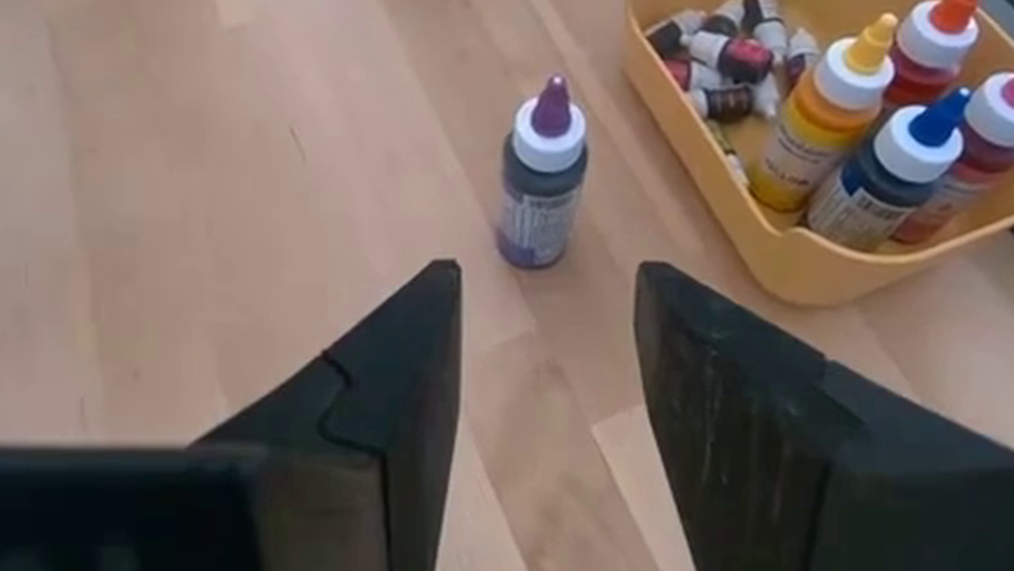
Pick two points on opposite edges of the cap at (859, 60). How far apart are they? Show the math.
Real size ≈ 2.8 cm
Endpoints: (823, 57), (893, 63)
Apparent size = √((893 - 823)² + (63 - 57)²) = 70 px
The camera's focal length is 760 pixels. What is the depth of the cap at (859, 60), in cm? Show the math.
Depth = focal length × real size / apparent size = 760 × 2.8 / 70 = 30.4 cm
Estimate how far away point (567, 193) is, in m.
0.310
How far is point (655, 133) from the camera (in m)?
0.406
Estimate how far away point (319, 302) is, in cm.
35.3
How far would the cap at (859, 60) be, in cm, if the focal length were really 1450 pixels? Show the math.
Depth = focal length × real size / apparent size = 1450 × 2.8 / 70 = 58.0 cm
